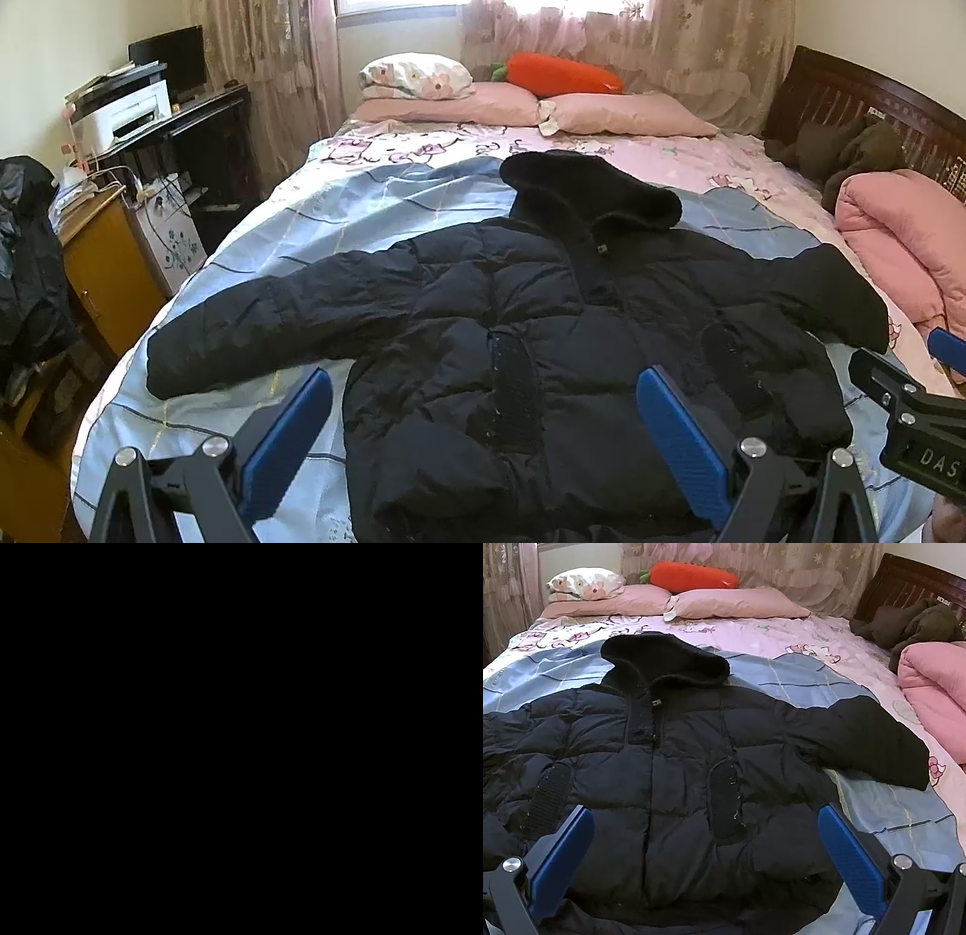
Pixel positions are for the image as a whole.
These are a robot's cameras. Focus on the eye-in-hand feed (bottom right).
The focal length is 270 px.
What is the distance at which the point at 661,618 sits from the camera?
1.11 meters

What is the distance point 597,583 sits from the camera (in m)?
1.01

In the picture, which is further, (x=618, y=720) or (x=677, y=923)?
(x=618, y=720)

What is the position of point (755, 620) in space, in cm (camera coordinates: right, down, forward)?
(14.6, -53.8, 114.3)

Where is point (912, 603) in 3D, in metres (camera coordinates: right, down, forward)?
(1.093, -0.757, 1.113)

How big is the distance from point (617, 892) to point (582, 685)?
0.54m

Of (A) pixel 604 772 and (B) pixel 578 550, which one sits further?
(B) pixel 578 550

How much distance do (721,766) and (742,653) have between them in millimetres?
541

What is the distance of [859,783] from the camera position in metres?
0.46

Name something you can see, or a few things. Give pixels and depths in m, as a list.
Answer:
- orange carrot cushion [695, 576]: 1.240 m
- black hooded puffer jacket [669, 760]: 0.448 m

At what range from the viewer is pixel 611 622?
102.2cm

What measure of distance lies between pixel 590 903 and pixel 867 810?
44.5cm

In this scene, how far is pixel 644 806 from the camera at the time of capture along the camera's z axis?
35.4cm

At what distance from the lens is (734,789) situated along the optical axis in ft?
1.27

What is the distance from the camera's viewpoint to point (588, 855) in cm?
26.8

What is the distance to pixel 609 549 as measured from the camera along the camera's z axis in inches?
46.02

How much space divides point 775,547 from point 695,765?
146.5 centimetres

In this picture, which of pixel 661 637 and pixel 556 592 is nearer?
pixel 661 637
